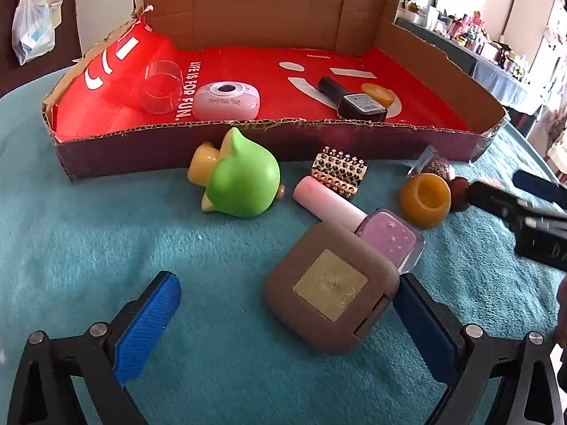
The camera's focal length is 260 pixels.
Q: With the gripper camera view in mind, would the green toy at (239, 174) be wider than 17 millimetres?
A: yes
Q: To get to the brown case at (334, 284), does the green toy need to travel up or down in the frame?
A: down
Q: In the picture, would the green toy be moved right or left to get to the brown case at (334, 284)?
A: right
